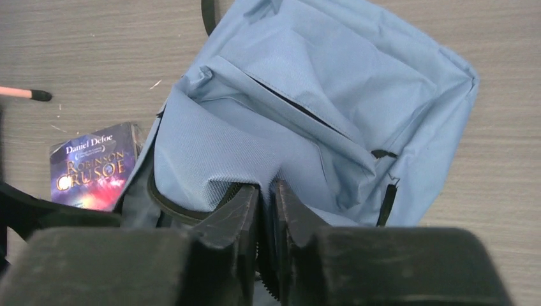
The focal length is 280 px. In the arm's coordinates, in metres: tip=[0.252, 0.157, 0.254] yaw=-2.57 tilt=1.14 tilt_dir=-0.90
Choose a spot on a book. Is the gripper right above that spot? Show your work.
Book: at (92, 159)
Spot straight below the gripper: (266, 185)
Offset right in the image ≈ -0.331 m
Offset up in the image ≈ 0.074 m
Image right, in the arm's axes = (cos(yaw), sin(yaw)) = (cos(-2.57), sin(-2.57)) = (-0.841, -0.541)
Image up, in the arm's axes = (-sin(yaw), cos(yaw)) = (0.541, -0.841)
Move = offset right * image right + offset up * image up = -0.331 * (-0.841, -0.541) + 0.074 * (0.541, -0.841) = (0.318, 0.117) m
Goal = tip + move = (0.252, 0.157) + (0.318, 0.117) = (0.570, 0.274) m
Distance to move = sqrt(0.318^2 + 0.117^2) = 0.339 m
Lined up (within 0.02 m)? 0.339 >= 0.02, so no
